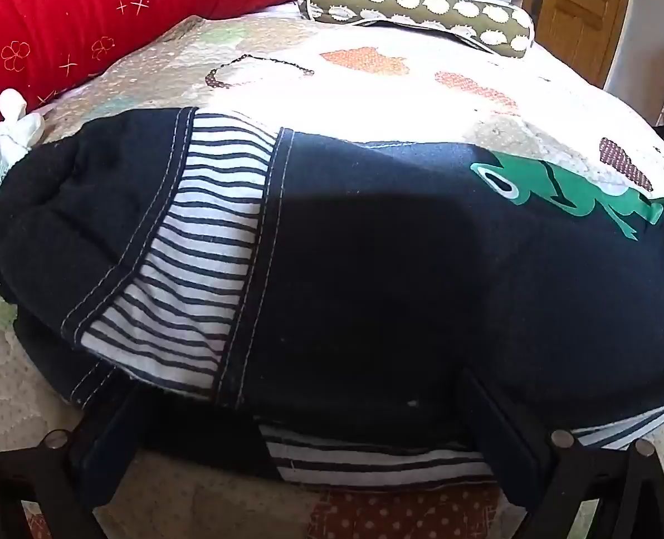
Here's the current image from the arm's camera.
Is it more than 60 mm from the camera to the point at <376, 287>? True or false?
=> True
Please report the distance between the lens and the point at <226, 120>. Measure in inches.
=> Roughly 5.4 in
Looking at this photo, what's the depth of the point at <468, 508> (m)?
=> Roughly 0.077 m
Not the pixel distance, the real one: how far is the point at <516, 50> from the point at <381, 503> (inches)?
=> Roughly 25.2 in
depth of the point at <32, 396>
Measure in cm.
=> Roughly 8.3 cm
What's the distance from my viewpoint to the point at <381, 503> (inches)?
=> Roughly 3.1 in
